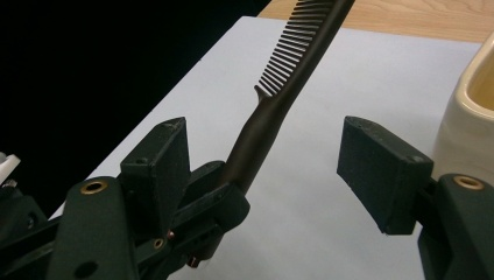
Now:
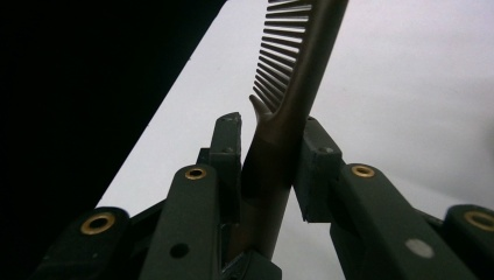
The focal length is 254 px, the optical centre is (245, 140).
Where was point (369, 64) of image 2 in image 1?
[350, 91]
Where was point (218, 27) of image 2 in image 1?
[230, 37]
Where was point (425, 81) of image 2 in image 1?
[390, 110]
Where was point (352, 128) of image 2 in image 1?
[327, 139]
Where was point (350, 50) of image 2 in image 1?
[337, 77]
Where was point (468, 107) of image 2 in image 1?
[416, 136]
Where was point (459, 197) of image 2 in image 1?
hidden
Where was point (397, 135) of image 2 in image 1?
hidden
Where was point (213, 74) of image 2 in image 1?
[219, 76]
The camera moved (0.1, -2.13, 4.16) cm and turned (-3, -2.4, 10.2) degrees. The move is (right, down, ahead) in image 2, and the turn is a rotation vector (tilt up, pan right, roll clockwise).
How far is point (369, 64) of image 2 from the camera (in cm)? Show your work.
Match in image 1: (350, 91)
Lens distortion: small
Corrected for the turn = (350, 91) rotated by (3, 2.4, -10.2) degrees = (352, 57)
Disparity in x = 352 - 369 = -17 px
Pixels from centre = 352 - 245 = 107 px
Depth = (focal length * move right - pixels from centre * move ahead) / disparity = (254 * 0.1 - 107 * 4.16) / (-17) = (25.4 - 445.12) / (-17) = -419.72 / (-17) = 24.7 cm
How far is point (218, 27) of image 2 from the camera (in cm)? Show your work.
Match in image 1: (230, 37)
Lens distortion: small
Corrected for the turn = (230, 37) rotated by (3, 2.4, -10.2) degrees = (221, 25)
Disparity in x = 221 - 218 = 3 px, too small to triangulate
Estimated depth ≈ 40.1 cm
